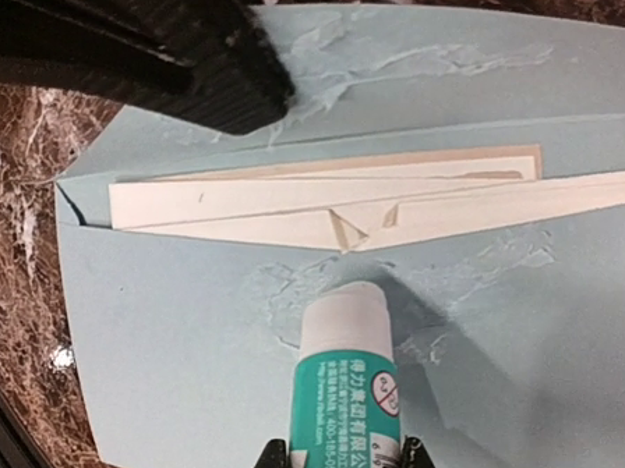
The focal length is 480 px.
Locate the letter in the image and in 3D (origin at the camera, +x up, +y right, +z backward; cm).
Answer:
(328, 209), at (0.6, 0.4, -12.0)

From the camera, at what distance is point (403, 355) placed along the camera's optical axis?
11.8 centimetres

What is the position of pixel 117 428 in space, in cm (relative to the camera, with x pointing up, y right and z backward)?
(-7.2, -7.3, -15.8)

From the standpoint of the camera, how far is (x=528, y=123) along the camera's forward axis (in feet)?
0.332

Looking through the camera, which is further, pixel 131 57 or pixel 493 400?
pixel 493 400

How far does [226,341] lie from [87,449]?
0.094 metres

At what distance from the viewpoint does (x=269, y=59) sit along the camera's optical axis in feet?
0.240

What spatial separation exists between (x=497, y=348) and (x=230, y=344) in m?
0.074

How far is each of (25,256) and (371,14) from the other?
163 millimetres

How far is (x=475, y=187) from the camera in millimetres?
107

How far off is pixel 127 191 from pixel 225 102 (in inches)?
3.09

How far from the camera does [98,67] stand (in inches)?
2.75

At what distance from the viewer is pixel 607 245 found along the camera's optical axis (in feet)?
0.321

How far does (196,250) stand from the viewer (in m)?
0.135

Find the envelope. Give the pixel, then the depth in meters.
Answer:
(606, 301), 0.099 meters

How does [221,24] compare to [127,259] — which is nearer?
[221,24]

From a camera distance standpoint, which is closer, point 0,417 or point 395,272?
point 395,272

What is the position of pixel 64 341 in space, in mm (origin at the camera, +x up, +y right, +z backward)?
(-41, -94, -163)

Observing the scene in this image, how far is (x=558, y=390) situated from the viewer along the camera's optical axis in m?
0.106
